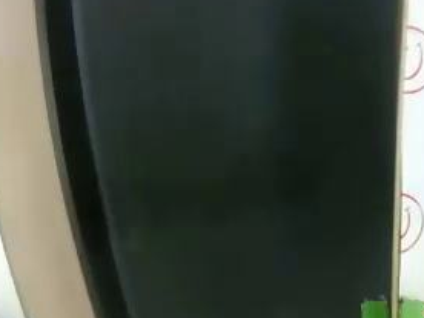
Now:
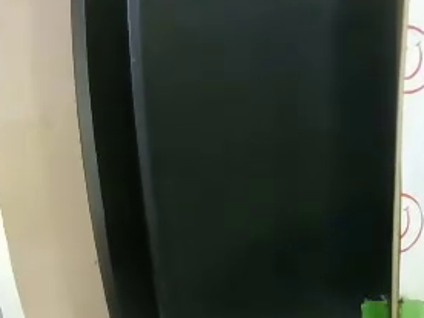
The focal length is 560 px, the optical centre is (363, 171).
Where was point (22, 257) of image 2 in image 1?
out of view
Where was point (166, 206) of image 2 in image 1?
[99, 127]
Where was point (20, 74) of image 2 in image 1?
out of view
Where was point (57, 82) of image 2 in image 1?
[19, 46]
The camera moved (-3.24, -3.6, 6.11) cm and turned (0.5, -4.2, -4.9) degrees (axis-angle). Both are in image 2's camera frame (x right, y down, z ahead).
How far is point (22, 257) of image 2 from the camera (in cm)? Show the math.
Match in image 1: out of view, so can't triangulate
Depth by eye ≈ 16.3 cm
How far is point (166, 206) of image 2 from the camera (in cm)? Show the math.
Match in image 1: (99, 127)
Lens distortion: too large to triangulate
Depth by eye ≈ 16.4 cm
